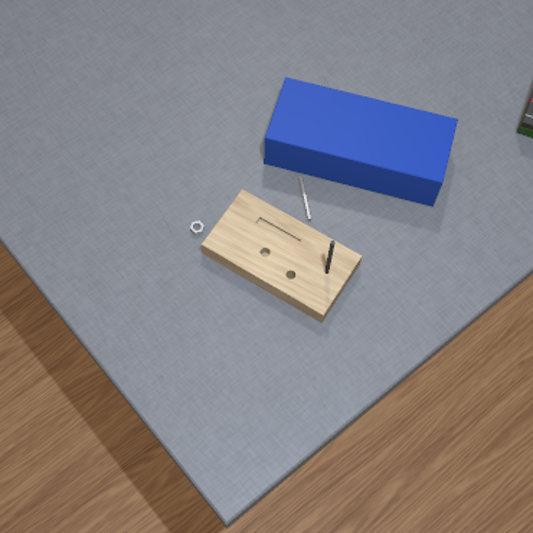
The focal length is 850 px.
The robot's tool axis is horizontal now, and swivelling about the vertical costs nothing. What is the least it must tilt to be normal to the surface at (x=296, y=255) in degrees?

90

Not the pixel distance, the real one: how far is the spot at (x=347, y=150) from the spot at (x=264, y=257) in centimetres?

14.0

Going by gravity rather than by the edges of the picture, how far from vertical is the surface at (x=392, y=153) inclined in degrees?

90

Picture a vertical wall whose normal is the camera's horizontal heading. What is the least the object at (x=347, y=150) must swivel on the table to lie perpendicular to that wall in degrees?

76

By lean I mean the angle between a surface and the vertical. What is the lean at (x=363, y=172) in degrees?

0

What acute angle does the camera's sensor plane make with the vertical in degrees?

65

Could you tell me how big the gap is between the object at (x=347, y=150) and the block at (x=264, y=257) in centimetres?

4.9

